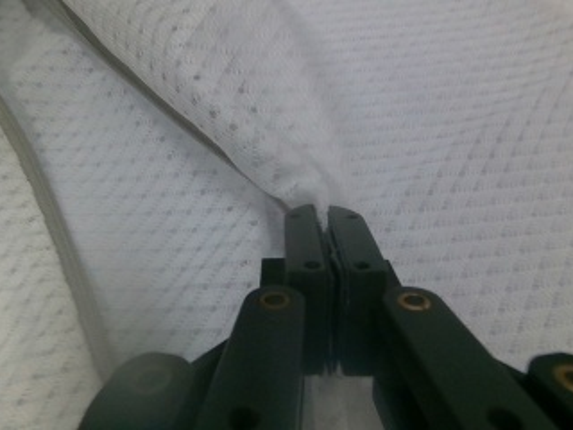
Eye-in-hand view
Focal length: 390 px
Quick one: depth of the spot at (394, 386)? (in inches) That's 2.7 inches.
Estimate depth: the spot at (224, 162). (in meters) About 0.120 meters.
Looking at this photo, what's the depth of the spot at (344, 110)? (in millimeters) Approximately 142 millimeters.
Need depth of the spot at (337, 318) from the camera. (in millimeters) Estimated at 80 millimeters.
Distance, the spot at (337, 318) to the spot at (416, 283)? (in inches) Roughly 1.8 inches.
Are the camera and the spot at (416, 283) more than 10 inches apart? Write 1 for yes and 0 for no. 0
